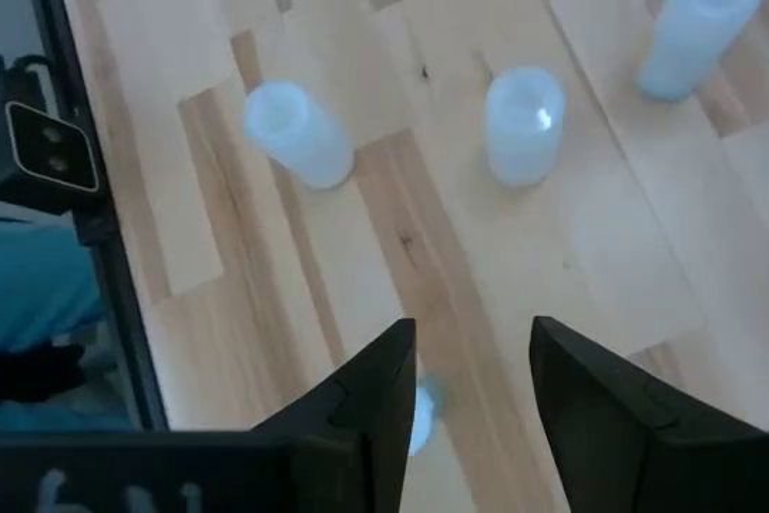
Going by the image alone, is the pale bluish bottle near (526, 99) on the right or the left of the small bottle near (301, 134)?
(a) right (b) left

a

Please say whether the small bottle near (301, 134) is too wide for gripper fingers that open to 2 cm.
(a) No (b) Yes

b

